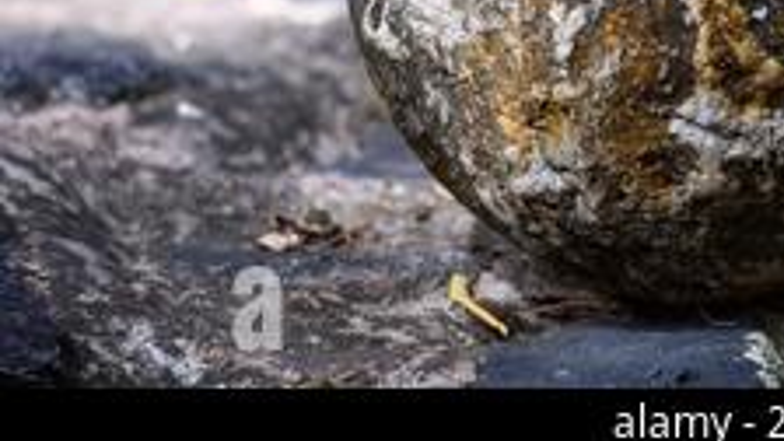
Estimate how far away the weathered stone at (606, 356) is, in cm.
174.8
